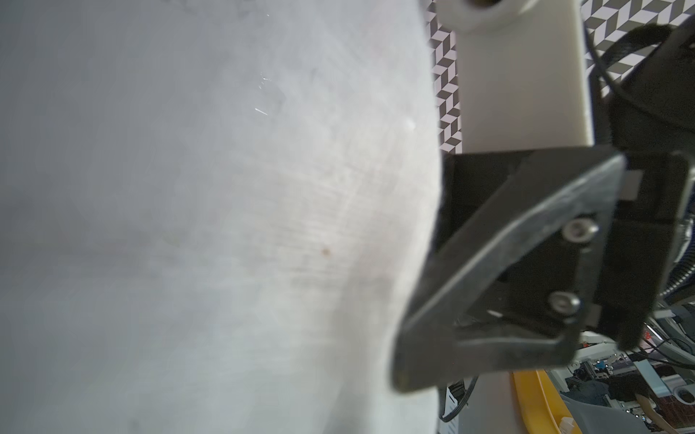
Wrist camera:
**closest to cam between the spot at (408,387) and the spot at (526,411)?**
The spot at (408,387) is closer to the camera.

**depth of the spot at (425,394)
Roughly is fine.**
Its depth is about 6 cm.

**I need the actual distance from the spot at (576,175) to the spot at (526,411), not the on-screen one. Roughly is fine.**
Approximately 76 cm.

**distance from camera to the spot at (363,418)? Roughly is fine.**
About 6 cm.

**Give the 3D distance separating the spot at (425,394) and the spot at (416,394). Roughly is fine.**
That's roughly 1 cm.

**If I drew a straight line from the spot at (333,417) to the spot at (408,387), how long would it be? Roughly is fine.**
About 2 cm apart.

